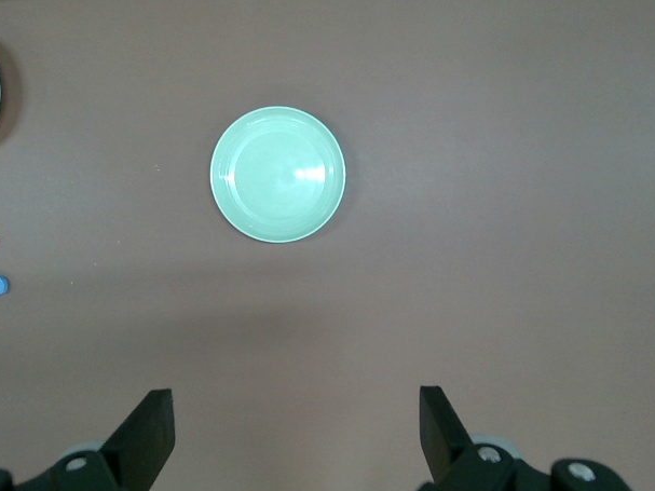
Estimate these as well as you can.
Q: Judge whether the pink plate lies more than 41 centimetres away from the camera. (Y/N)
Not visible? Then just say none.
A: none
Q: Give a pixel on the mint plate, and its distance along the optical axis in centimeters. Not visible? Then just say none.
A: (276, 175), 62.8 centimetres
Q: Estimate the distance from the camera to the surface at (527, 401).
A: 66.6 centimetres
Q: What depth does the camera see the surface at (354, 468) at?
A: 67.4 centimetres
